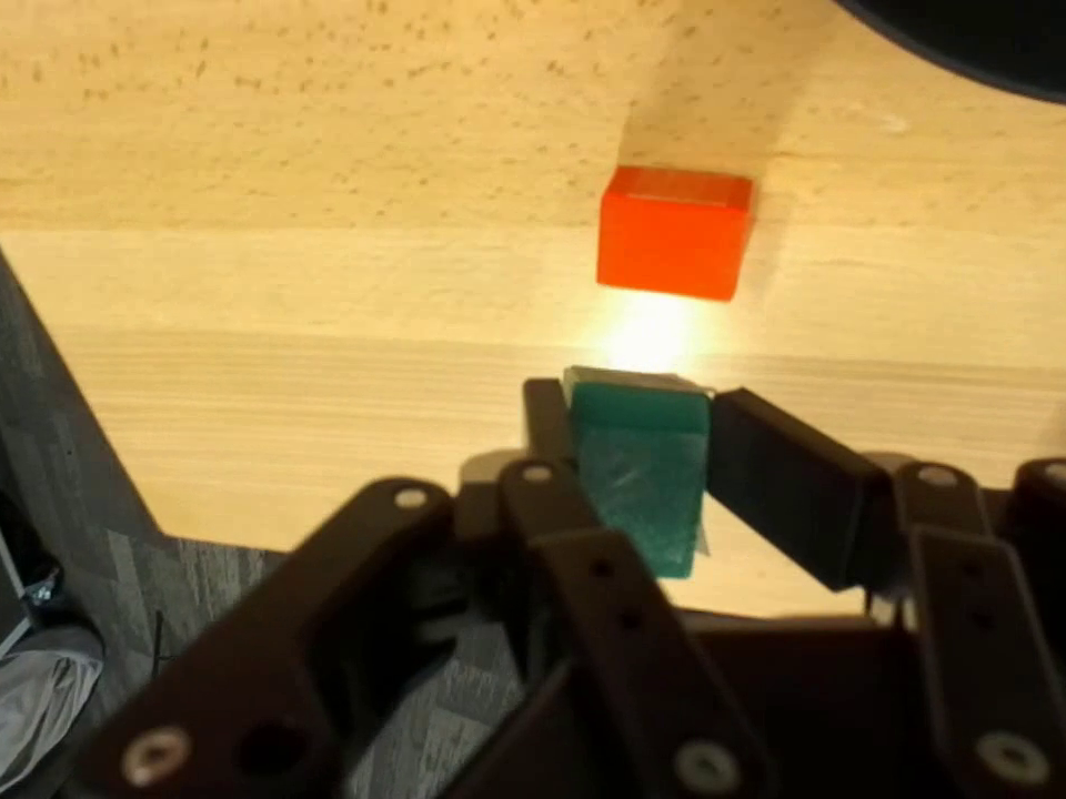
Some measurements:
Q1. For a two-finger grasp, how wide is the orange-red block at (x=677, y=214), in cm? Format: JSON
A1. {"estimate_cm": 3.8}

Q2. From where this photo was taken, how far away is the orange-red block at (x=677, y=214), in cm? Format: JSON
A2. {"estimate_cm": 20.6}

